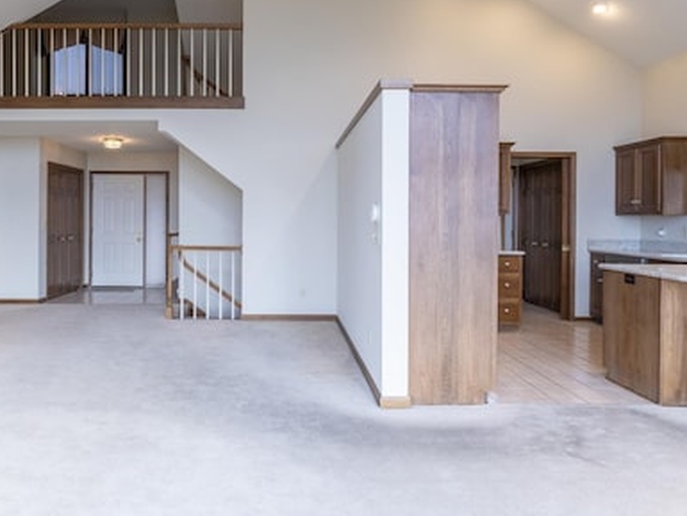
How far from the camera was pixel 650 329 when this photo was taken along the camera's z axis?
3887 millimetres

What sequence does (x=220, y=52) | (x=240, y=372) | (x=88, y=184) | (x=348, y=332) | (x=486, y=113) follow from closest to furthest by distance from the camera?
(x=486, y=113)
(x=240, y=372)
(x=348, y=332)
(x=220, y=52)
(x=88, y=184)

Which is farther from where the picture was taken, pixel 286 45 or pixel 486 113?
pixel 286 45

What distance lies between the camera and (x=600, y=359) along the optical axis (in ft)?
16.4

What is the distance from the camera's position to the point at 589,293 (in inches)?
270

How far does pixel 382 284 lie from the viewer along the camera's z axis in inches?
140

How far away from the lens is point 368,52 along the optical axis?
6.36 m

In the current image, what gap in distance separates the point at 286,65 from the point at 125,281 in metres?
5.14

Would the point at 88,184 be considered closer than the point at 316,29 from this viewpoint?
No

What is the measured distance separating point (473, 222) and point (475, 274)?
1.09 ft

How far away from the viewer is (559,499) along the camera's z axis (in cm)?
248

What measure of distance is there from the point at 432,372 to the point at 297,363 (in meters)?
1.38

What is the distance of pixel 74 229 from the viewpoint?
8629 mm

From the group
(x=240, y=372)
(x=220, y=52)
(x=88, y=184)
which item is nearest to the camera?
(x=240, y=372)

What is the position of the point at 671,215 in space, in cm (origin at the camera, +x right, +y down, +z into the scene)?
(347, -48, 616)

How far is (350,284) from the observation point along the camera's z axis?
5219 mm

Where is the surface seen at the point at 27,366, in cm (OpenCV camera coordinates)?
(-255, 88, 421)

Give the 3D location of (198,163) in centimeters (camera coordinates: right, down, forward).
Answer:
(-192, -126, 696)

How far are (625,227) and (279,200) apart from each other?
164 inches

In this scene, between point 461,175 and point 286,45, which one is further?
point 286,45

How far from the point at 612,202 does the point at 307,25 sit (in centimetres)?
422

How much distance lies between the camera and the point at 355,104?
637cm

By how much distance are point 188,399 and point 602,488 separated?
2.40m
